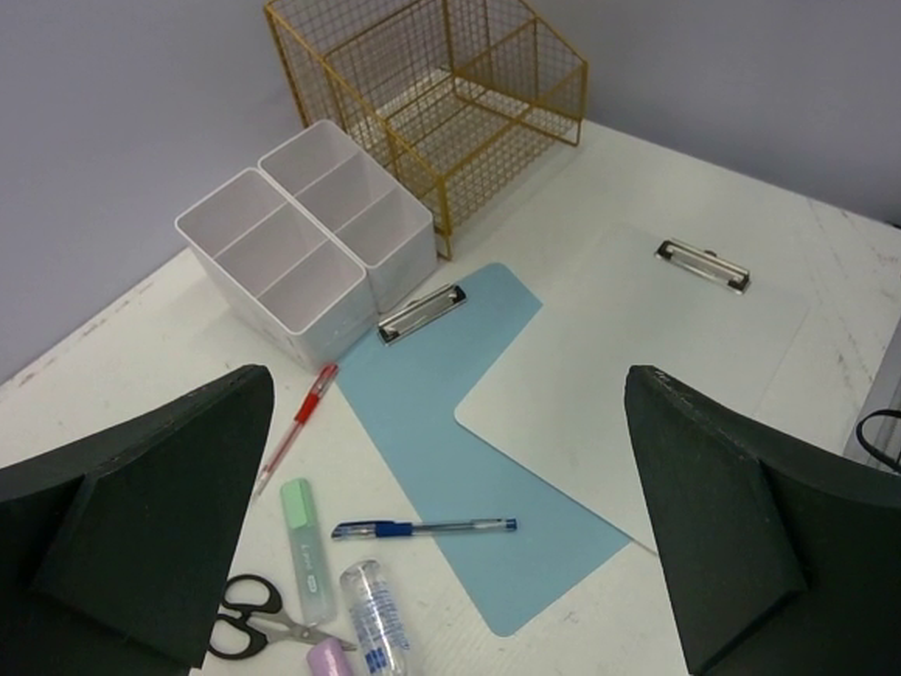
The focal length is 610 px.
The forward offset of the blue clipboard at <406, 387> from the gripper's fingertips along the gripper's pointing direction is 225 mm.
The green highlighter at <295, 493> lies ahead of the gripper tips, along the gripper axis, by 118 mm.
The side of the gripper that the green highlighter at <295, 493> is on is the left.
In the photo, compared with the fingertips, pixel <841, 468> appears lower.
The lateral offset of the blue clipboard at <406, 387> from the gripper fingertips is 54 mm left.
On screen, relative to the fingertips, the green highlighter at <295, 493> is lower.
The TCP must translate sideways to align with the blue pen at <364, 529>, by 79 mm left.
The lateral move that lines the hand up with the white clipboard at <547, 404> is 76 mm right.
